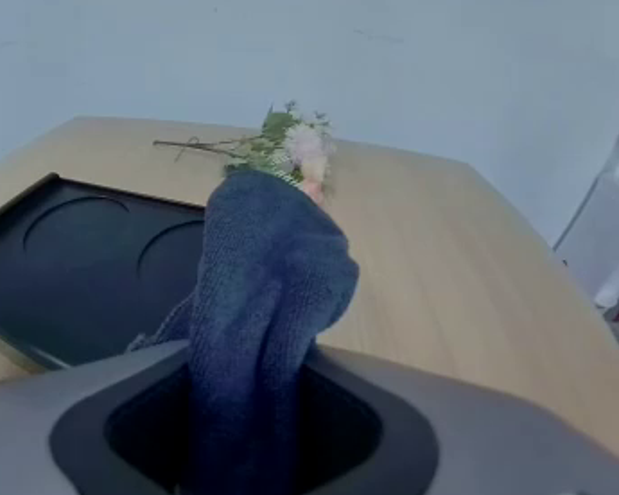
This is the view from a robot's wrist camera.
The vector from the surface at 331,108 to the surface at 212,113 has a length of 31.1 cm.
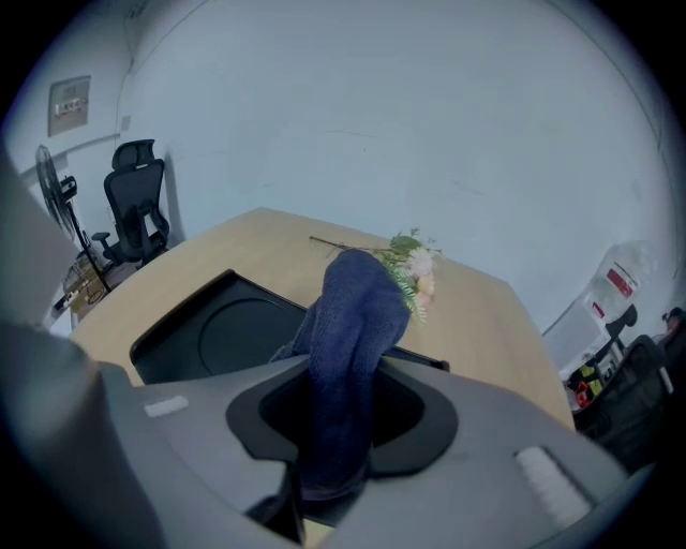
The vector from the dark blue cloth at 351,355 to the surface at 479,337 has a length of 31.8 cm.
